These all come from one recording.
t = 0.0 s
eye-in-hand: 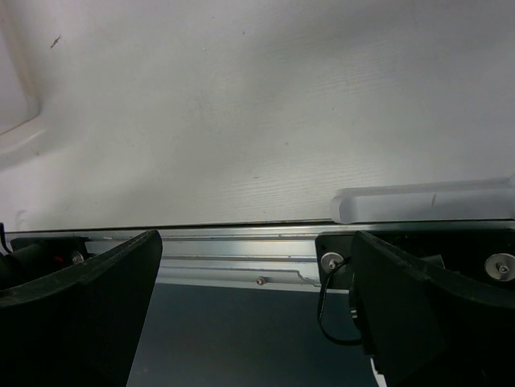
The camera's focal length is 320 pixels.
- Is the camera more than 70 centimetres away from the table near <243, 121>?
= no
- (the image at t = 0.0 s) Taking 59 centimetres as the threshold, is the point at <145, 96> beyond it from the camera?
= no
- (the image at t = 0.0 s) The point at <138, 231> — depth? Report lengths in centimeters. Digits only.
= 49.4
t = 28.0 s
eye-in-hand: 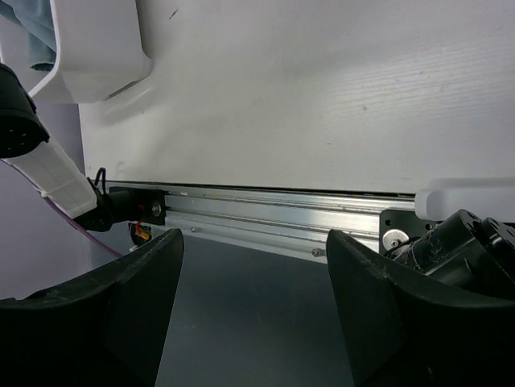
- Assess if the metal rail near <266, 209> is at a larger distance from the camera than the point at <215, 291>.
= no
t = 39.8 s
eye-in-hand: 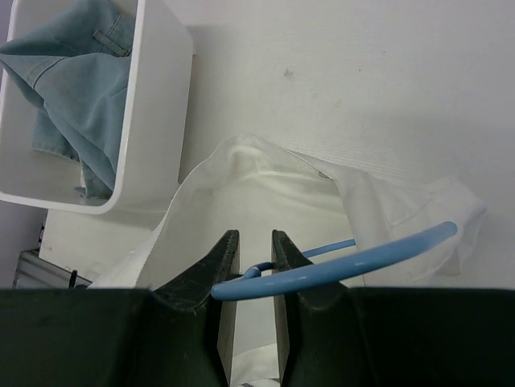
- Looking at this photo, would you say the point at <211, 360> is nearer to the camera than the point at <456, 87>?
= yes
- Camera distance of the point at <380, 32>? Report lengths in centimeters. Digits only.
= 45.4
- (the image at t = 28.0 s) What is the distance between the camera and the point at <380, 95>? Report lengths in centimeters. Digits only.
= 34.0
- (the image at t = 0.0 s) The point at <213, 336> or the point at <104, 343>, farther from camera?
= point at <213, 336>
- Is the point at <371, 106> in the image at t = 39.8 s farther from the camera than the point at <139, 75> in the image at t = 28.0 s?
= no
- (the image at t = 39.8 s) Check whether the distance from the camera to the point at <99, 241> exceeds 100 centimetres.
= no
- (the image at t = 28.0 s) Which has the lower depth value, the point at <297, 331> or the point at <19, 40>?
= point at <297, 331>
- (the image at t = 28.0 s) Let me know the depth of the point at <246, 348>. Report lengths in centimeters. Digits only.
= 52.0
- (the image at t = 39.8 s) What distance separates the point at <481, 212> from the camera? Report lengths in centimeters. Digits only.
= 39.3
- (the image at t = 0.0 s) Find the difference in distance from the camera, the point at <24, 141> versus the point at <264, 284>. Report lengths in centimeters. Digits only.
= 11.5
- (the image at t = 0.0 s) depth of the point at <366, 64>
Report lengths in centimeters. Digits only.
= 31.4
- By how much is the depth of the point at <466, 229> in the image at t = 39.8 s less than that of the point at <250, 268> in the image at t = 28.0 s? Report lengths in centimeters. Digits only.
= 8.5
